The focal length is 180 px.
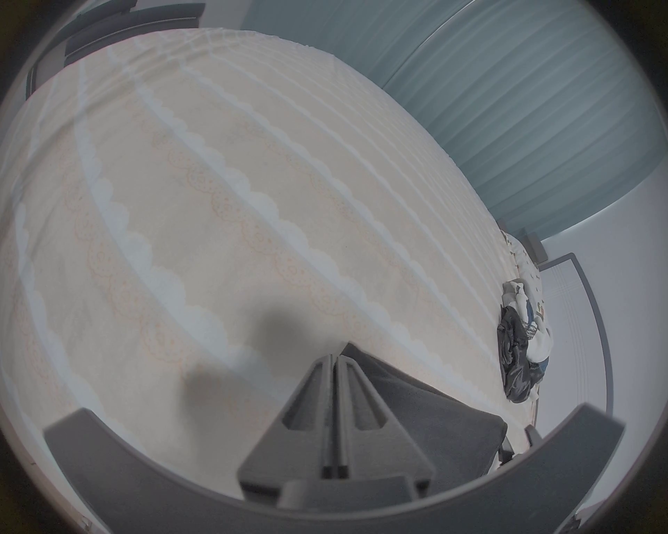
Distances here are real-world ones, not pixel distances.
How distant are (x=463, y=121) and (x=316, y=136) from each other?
1.349 meters

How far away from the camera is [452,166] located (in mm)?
651

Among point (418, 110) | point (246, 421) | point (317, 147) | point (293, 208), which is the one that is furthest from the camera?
point (418, 110)

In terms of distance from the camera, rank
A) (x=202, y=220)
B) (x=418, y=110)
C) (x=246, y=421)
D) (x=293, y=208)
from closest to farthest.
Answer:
(x=246, y=421) < (x=202, y=220) < (x=293, y=208) < (x=418, y=110)

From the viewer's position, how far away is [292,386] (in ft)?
0.279

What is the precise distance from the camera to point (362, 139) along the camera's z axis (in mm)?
235

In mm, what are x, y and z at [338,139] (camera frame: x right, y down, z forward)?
(6, -160, 198)

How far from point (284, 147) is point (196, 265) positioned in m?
0.129

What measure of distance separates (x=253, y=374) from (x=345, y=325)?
62mm

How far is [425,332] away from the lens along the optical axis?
15.4 centimetres

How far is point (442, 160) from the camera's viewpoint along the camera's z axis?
557mm

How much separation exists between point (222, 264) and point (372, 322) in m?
0.105

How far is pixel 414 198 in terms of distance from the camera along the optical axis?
24.5cm

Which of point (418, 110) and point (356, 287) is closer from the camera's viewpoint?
point (356, 287)

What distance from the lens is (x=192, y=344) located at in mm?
68

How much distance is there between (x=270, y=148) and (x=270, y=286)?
0.402ft

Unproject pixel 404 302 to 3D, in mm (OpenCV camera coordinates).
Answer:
(63, 31, 152)

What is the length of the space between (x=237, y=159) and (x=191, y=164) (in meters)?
0.034

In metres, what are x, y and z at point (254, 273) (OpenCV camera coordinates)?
(-0.044, 0.003, 0.097)

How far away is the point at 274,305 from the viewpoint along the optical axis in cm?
9.7

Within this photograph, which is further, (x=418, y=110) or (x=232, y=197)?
(x=418, y=110)

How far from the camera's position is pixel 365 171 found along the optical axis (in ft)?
0.650
